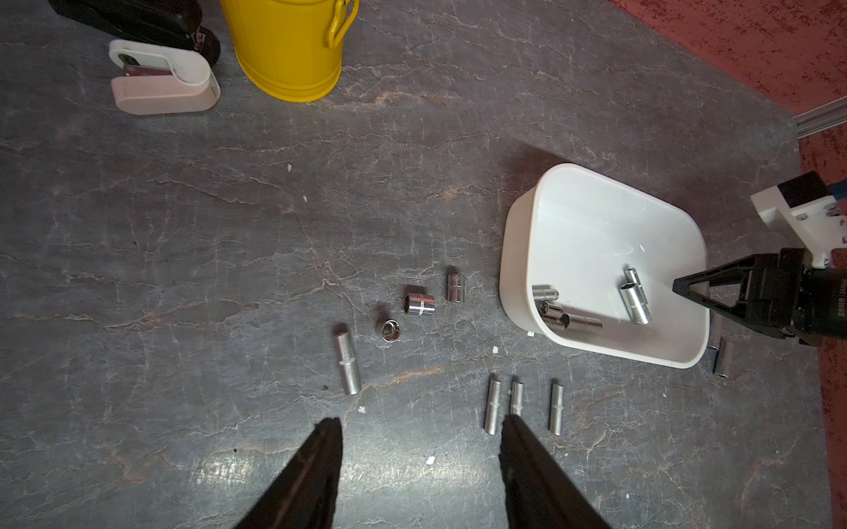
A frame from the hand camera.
Question: If someone accidentally deleted half the image and the part of the white storage box at (596,230) survived, which half went, left or right?
Answer: left

Question: Moving sideways, through which edge could the white storage box at (596,230) leave the frame only after the longer trip: right or left?
Answer: left

Question: Suppose a half-photo thumbnail must exclude the yellow pencil cup at (289,46). Which half, right or left, should it show?
Answer: right

